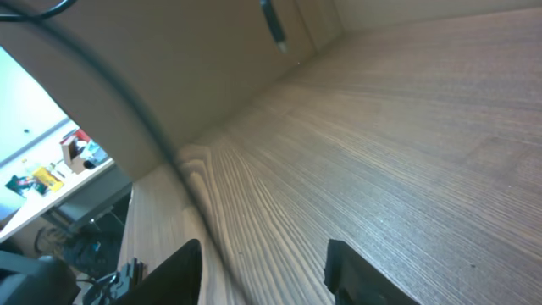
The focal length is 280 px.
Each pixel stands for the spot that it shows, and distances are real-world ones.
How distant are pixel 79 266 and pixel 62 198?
0.438 metres

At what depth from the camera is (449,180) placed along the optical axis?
27.4 centimetres

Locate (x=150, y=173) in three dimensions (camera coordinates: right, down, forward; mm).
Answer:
(-336, 60, 781)

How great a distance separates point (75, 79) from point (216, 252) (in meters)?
0.593

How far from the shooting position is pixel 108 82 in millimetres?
692

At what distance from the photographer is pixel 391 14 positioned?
66.1 centimetres

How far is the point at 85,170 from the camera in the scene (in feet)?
5.684

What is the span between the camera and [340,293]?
3.30 inches

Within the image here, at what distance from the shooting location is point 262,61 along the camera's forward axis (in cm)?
79.5

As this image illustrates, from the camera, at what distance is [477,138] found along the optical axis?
29.4 centimetres

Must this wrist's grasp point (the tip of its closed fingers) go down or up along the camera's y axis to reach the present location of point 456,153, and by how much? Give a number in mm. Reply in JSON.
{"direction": "up", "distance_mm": 33}

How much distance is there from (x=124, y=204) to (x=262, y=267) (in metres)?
2.065

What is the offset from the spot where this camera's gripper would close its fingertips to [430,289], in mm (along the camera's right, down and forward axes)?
(126, 71, 115)

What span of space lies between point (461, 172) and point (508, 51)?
0.237 m

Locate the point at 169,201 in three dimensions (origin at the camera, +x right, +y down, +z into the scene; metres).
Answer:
(-0.204, 0.102, 0.570)

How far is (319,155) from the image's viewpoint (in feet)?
1.381

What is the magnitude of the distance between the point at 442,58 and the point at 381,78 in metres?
0.098

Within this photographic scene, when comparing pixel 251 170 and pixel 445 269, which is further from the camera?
pixel 251 170

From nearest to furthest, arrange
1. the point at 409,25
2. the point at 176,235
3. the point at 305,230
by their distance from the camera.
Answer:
1. the point at 305,230
2. the point at 176,235
3. the point at 409,25

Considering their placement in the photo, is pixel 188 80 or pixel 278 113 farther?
pixel 188 80

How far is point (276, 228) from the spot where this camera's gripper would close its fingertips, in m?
0.261

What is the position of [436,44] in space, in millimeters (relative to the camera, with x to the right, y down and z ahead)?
(307, -196, 496)

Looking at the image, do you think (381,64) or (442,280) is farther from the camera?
(381,64)

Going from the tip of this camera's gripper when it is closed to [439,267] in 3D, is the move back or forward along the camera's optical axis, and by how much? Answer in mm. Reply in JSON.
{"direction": "forward", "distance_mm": 124}

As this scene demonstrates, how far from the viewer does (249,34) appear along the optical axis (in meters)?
0.764

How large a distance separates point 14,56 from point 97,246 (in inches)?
58.43

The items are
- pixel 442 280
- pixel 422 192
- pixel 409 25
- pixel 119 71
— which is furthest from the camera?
pixel 119 71
